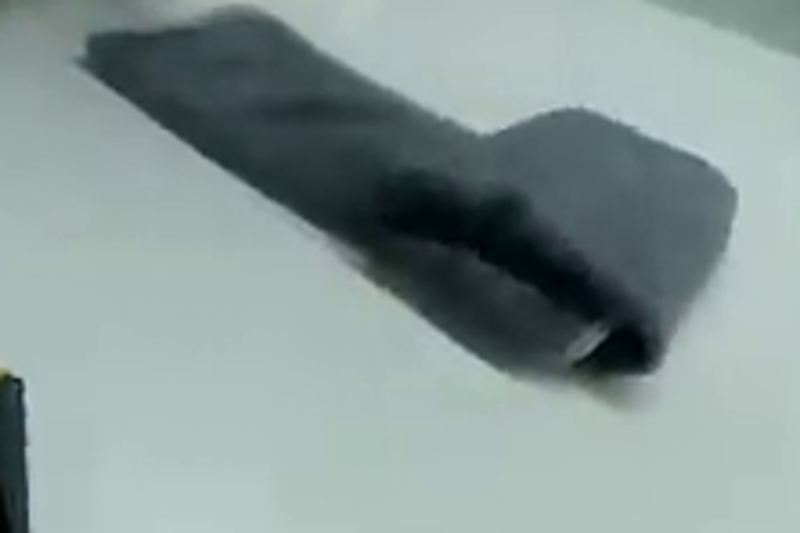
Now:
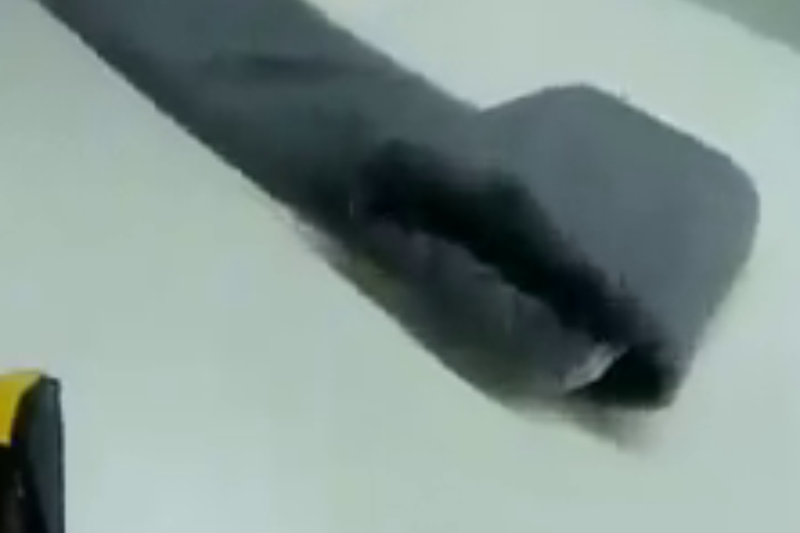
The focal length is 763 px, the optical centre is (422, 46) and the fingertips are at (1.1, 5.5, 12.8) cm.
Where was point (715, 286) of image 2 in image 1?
[698, 269]
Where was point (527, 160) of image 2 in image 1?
[528, 175]
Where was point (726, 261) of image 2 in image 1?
[707, 248]
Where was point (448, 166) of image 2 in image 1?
[459, 186]
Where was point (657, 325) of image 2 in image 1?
[643, 303]
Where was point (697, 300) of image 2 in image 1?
[682, 282]
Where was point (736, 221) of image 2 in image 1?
[716, 214]
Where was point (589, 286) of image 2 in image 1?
[582, 276]
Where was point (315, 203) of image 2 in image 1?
[342, 225]
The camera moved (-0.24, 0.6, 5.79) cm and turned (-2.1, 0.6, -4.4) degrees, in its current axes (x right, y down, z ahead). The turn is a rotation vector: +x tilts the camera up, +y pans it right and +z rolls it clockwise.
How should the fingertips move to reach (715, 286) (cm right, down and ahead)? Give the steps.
Match in image 1: (698, 269)
Lens distortion: too large to triangulate
Depth ≈ 29.2 cm
Right of the camera ≈ 12.2 cm
Down from the camera ≈ 10.0 cm
Offset = (right, down, depth) - fingertips = (12.2, 10.0, 29.2) - (1.1, 5.5, 12.8) = (11.1, 4.5, 16.4) cm
Would the fingertips close on that exact spot? no
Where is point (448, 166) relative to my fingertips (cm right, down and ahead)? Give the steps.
Match in image 1: (459, 186)
Lens distortion: small
With the camera's turn undone = (459, 186) rotated by (2.1, -0.6, 4.4) degrees = (441, 159)
Shift in x = 441 - 448 = -7 px, too small to triangulate
Depth ≈ 28.6 cm
Right of the camera = (x - centre x) * depth / focal length = (448 - 422) * 28.6 / 763 = 1.0 cm
Down from the camera = (y - centre y) * depth / focal length = (166 - 46) * 28.6 / 763 = 4.5 cm
Offset = (right, down, depth) - fingertips = (1.0, 4.5, 28.6) - (1.1, 5.5, 12.8) = (-0.1, -1.0, 15.8) cm
Would the fingertips close on that exact spot? no
